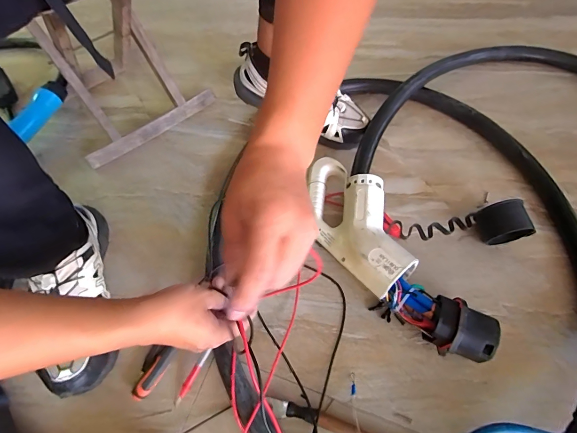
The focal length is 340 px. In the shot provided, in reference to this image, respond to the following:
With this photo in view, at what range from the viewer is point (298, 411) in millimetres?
431

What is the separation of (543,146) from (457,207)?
25.0 centimetres

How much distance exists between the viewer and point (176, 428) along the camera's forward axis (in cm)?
43.3

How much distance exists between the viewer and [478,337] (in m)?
0.422

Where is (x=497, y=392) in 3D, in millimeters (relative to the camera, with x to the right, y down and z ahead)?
(284, 239, 452)

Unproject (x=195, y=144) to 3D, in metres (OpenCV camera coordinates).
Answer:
(-0.183, -0.142, 0.661)

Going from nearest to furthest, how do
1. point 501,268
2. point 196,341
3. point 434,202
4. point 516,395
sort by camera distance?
point 196,341
point 516,395
point 501,268
point 434,202

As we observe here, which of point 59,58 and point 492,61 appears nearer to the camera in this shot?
point 59,58

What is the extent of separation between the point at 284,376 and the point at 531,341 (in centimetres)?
36.5

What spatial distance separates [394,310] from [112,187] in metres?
0.525

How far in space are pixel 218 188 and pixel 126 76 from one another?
373mm

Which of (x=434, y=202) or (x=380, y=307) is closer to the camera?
(x=380, y=307)

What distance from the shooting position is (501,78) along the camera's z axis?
75.3 centimetres

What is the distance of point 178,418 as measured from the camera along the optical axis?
1.445 ft

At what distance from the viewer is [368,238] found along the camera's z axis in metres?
0.480

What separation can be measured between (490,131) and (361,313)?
45.5 cm

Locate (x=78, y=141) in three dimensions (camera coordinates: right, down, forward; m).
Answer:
(-0.407, -0.144, 0.656)

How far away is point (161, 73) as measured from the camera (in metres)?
0.640

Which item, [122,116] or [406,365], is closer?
[406,365]

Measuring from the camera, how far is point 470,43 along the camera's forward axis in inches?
34.58

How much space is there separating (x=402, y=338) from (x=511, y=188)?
35.7 centimetres

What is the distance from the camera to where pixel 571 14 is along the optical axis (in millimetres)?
949

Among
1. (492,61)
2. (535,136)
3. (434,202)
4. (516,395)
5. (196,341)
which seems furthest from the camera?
(492,61)
